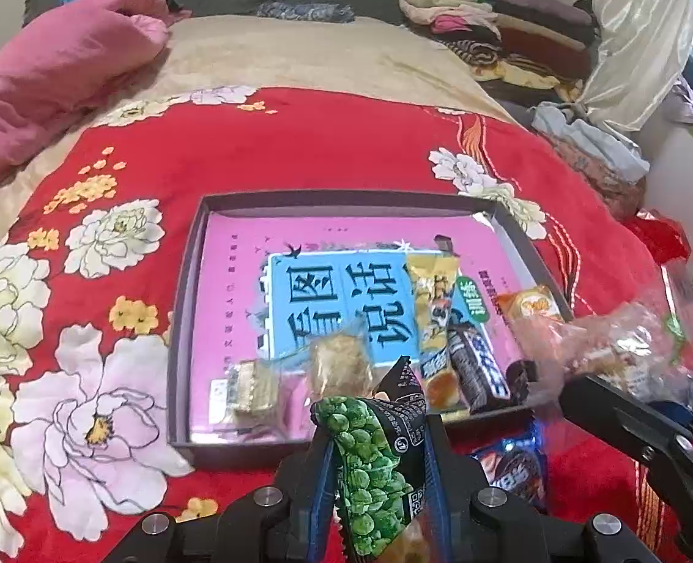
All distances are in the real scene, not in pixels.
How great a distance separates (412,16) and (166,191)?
1661 millimetres

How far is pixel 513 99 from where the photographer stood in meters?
1.426

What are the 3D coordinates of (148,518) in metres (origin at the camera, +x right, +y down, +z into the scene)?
(-0.046, 0.050, 0.063)

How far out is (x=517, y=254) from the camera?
0.344m

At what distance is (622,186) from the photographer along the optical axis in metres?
1.154

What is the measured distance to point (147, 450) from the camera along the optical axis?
7.60 inches

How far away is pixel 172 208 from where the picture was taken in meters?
0.342

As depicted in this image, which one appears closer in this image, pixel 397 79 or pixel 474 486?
pixel 474 486

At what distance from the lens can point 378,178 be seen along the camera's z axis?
42.4 cm

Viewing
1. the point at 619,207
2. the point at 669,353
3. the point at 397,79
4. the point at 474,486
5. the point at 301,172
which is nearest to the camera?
the point at 474,486

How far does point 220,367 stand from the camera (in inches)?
9.47

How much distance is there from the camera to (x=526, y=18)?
128.0cm

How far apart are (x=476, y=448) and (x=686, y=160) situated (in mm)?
1764

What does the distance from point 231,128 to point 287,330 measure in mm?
336

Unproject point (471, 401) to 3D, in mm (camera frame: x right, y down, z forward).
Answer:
(81, 77, 227)

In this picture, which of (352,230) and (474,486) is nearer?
(474,486)

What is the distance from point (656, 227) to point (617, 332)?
4.910 ft

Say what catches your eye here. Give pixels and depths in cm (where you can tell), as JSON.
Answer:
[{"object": "dark bar", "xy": [474, 368], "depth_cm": 24.0}, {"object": "yellow packet", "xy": [433, 301], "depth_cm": 23.5}, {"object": "green pea snack packet", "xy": [377, 460], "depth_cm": 9.3}, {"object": "shallow box", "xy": [184, 337], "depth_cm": 23.8}, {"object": "pink quilt", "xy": [25, 92]}, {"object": "orange packet", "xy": [529, 306], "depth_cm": 27.9}]
